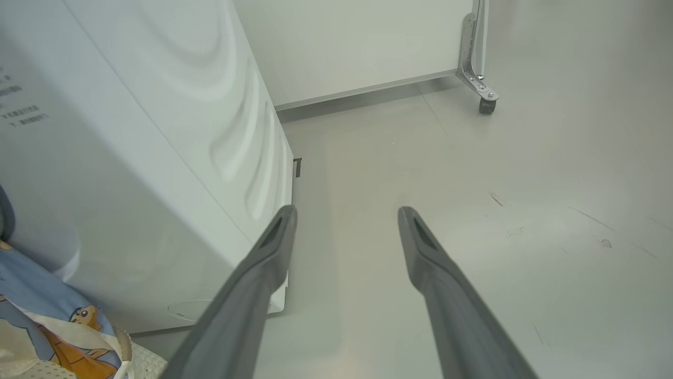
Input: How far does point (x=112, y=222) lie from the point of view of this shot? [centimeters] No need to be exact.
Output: 23cm
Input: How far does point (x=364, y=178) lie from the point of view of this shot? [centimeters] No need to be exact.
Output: 63cm
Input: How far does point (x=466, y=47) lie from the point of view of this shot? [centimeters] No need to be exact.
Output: 74cm
